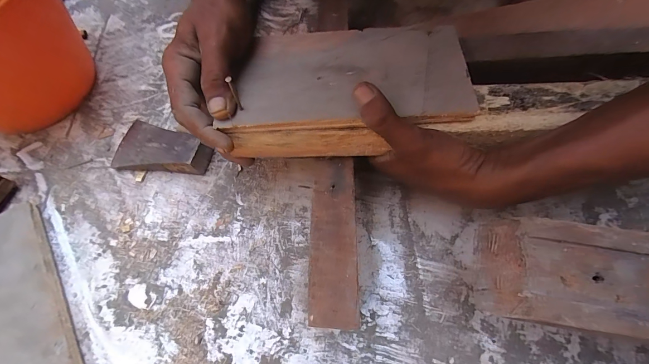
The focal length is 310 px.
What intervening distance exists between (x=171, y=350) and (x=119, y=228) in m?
0.141

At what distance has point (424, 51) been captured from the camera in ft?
0.886

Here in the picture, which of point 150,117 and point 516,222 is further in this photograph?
point 150,117

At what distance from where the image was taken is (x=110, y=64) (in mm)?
436

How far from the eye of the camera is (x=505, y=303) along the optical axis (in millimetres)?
216

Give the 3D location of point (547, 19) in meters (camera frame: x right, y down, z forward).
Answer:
(0.262, -0.191, 0.368)

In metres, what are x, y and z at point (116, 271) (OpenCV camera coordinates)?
(-0.211, 0.091, 0.319)

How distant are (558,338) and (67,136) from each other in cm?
57.5

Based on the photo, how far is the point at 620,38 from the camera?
0.924 ft

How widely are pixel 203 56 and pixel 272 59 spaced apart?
0.191ft

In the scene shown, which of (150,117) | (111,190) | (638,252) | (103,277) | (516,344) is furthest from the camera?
(150,117)

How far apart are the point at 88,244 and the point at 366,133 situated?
1.021 feet

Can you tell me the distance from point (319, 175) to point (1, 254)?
0.329 m

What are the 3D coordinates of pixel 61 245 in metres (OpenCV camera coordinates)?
(-0.279, 0.067, 0.333)

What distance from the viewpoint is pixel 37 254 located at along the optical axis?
0.314 metres

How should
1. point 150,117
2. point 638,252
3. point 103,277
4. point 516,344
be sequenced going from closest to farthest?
point 638,252 < point 516,344 < point 103,277 < point 150,117

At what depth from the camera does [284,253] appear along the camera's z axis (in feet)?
1.057

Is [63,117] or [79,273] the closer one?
[79,273]

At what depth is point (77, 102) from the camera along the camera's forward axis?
0.406 m

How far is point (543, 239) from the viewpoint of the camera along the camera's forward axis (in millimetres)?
219

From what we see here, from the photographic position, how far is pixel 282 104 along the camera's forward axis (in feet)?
0.829

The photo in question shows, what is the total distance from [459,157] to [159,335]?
307 mm

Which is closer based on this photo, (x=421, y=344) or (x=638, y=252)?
(x=638, y=252)
